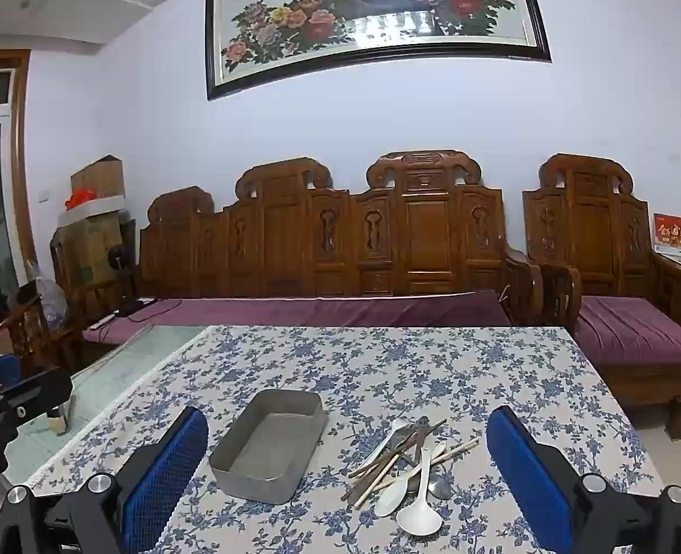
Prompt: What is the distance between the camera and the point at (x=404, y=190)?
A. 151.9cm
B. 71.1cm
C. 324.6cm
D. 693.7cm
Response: A

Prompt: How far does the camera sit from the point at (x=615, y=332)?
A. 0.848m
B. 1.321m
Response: A

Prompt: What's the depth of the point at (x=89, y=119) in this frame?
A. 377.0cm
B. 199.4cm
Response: B

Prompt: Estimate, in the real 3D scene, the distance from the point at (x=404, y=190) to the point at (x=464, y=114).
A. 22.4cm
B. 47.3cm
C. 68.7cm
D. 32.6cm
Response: B

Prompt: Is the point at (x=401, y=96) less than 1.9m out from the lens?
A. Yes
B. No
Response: A

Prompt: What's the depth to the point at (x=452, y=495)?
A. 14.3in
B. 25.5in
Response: A

